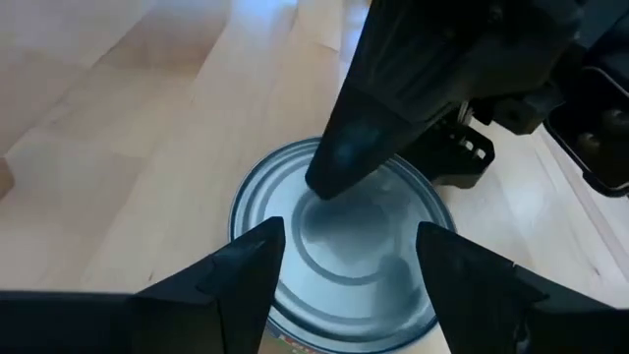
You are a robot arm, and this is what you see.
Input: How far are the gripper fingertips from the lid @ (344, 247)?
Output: Something like 0.8 cm.
